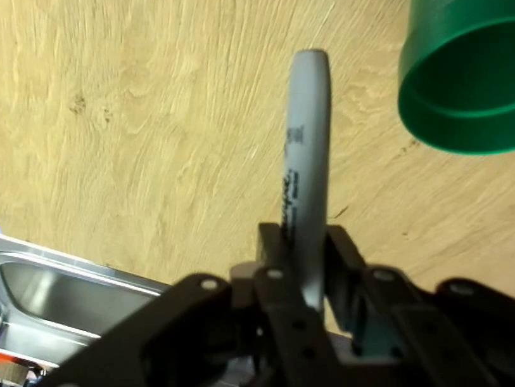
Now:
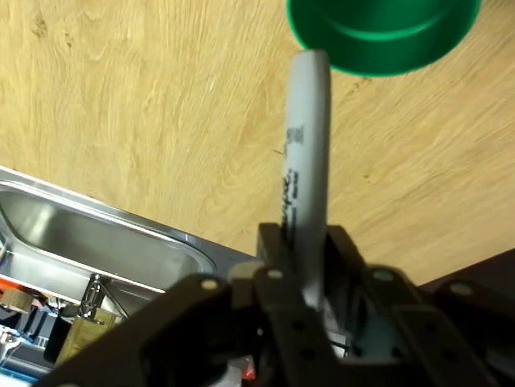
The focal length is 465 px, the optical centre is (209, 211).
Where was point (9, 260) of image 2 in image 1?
[5, 331]
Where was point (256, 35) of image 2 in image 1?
hidden
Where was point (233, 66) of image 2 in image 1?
[278, 135]
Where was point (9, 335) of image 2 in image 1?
out of view
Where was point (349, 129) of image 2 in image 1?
[392, 190]
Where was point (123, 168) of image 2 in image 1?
[147, 235]
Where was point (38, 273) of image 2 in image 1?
[35, 342]
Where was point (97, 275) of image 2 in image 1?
hidden
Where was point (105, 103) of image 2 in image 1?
[137, 173]
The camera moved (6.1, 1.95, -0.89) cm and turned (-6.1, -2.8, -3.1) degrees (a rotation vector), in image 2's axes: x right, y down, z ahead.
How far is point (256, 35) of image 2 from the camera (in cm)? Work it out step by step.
In image 1: hidden, so can't triangulate
Depth ≈ 35.3 cm
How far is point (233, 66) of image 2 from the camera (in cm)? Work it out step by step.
In image 1: (278, 135)
Lens distortion: small
Corrected for the turn = (278, 135) rotated by (6.1, 2.8, 3.1) degrees = (309, 87)
Parallax in x = 309 − 233 = 76 px
Pixels from centre = 309 − 209 = 100 px
Depth = (focal length × move right − pixels from centre × move ahead) / parallax = (465 × 6.1 − 100 × (-0.89)) / 76 = (2836.5 − (-89)) / 76 = 2925.5 / 76 = 38.5 cm
